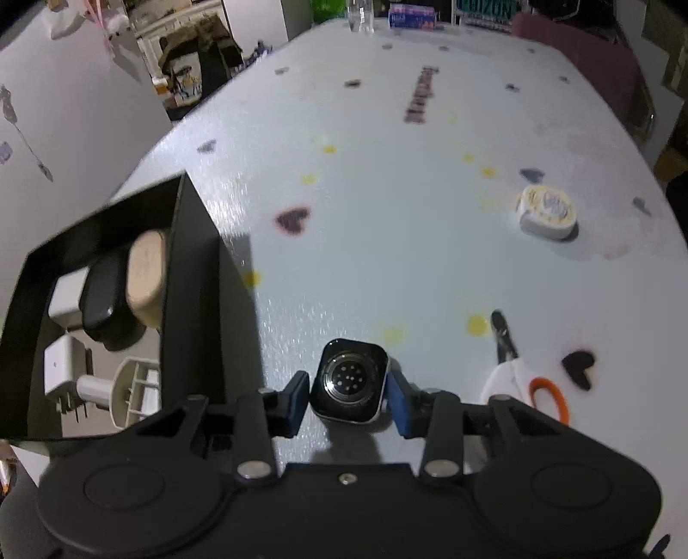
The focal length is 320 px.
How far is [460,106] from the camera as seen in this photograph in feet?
1.094

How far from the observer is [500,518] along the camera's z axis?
40mm

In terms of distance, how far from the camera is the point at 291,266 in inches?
8.80

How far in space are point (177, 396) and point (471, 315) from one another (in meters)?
0.171

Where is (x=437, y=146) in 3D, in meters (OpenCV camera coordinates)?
(0.086, -0.151, 0.286)

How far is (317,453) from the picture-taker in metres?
0.158

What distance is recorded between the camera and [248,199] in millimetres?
267

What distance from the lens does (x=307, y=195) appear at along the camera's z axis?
262mm

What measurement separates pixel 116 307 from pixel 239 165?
0.626 ft

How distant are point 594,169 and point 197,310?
1.339 feet

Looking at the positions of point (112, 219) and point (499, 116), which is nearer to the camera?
point (112, 219)

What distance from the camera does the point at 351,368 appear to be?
145 mm

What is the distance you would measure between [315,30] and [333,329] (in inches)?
33.60

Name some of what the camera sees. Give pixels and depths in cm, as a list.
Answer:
- round tape measure (546,212): 21.1 cm
- table (387,214): 24.1 cm

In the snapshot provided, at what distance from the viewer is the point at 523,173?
0.855 ft

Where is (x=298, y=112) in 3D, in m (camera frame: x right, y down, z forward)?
(-0.067, -0.233, 0.349)

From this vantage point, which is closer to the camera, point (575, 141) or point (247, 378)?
point (247, 378)

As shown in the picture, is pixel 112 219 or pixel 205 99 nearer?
pixel 112 219
